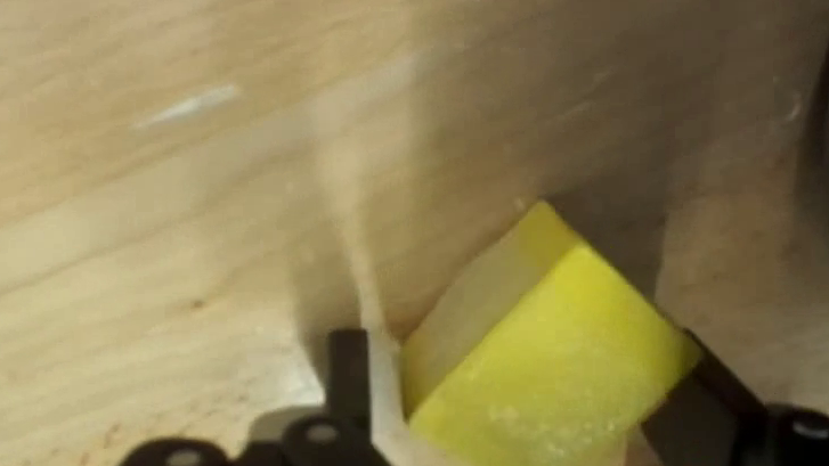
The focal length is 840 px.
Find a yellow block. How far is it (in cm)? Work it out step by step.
Location: (560, 366)
Endpoints: (461, 462), (618, 268)
Span in pixels = sqrt((618 - 461)^2 + (462 - 268)^2) = 250 px
Physical span: about 4.0 cm
Depth = focal length * physical span / span in pixels = 840 * 4.0 / 250 = 13.4 cm
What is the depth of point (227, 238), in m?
0.147
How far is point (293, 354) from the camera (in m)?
0.160
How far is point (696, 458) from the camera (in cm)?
14.5
